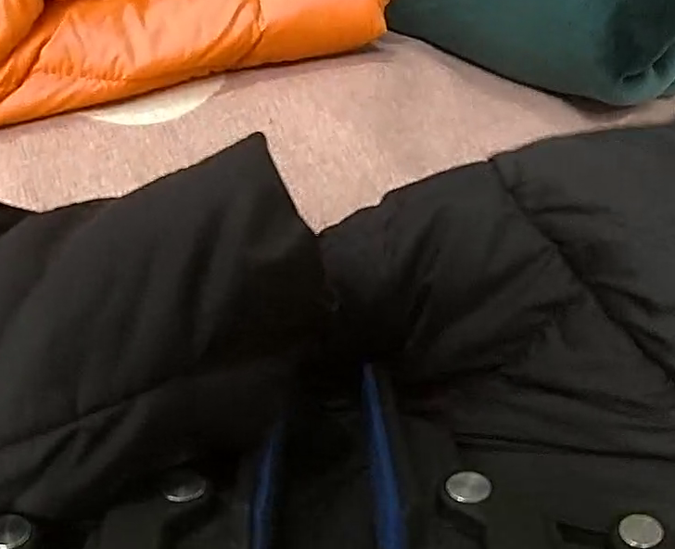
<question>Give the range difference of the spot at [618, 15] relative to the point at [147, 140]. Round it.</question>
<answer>3 cm.</answer>
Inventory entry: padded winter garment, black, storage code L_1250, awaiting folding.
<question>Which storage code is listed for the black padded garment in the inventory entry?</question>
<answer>L_1250</answer>
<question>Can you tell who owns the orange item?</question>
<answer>No, I can't tell from the photo who owns it.</answer>
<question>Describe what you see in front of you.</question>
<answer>A black, padded garment is spread out across the front of the view, with my gripper at the bottom edge. Behind it, a folded orange quilted item and a dark green piece of soft fabric rest on a pinkish cloth surface.</answer>
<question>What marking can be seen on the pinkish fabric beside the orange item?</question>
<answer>There is a pale, cream-coloured rounded shape on it, partly covered by the orange item.</answer>
